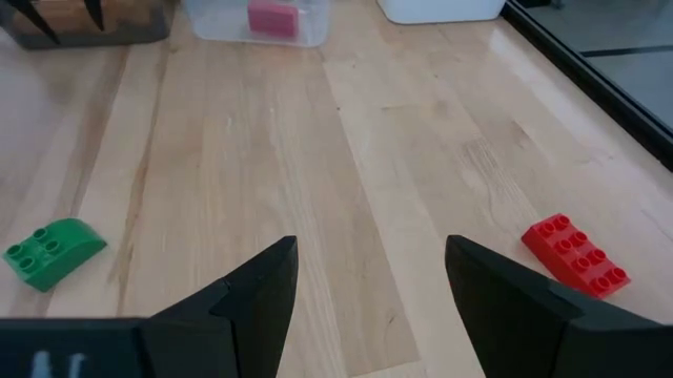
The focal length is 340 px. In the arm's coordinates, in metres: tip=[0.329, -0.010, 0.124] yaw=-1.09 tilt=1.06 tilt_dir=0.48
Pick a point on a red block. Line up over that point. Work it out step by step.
Red block: pixel (580, 266)
Where the gripper would land: (353, 357)
Error right in the image ≈ 0.153 m
Error up in the image ≈ 0.053 m
Image right, in the arm's axes = (cos(yaw), sin(yaw)) = (cos(-1.09), sin(-1.09)) = (0.462, -0.887)
Image up, in the arm's axes = (-sin(yaw), cos(yaw)) = (0.887, 0.462)
Move = error right · image right + error up · image up = 0.153 · (0.462, -0.887) + 0.053 · (0.887, 0.462) = (0.118, -0.111) m
Goal = tip + move = (0.329, -0.010) + (0.118, -0.111) = (0.447, -0.121) m
Length of the move = √(0.118² + (-0.111)²) = 0.162 m
Lined up before the move (within 0.02 m)? 0.162 ≥ 0.02, so no
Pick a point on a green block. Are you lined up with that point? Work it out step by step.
Green block: pixel (43, 258)
Where the gripper would land: (353, 357)
Error right in the image ≈ -0.199 m
Error up in the image ≈ 0.049 m
Image right, in the arm's axes = (cos(yaw), sin(yaw)) = (cos(-1.09), sin(-1.09)) = (0.462, -0.887)
Image up, in the arm's axes = (-sin(yaw), cos(yaw)) = (0.887, 0.462)
Move = error right · image right + error up · image up = -0.199 · (0.462, -0.887) + 0.049 · (0.887, 0.462) = (-0.048, 0.199) m
Goal = tip + move = (0.329, -0.010) + (-0.048, 0.199) = (0.281, 0.189) m
Length of the move = √((-0.048)² + 0.199²) = 0.205 m
Lined up (within 0.02 m)? 0.205 ≥ 0.02, so no
